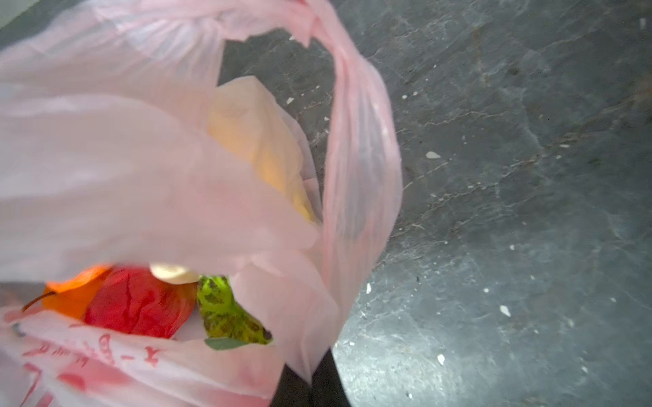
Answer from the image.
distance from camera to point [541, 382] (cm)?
14.0 centimeters

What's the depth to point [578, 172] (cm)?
14.2 centimeters

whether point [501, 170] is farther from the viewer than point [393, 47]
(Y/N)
N

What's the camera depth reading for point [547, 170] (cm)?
14.6 centimeters

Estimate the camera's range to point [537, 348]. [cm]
14.1 centimeters

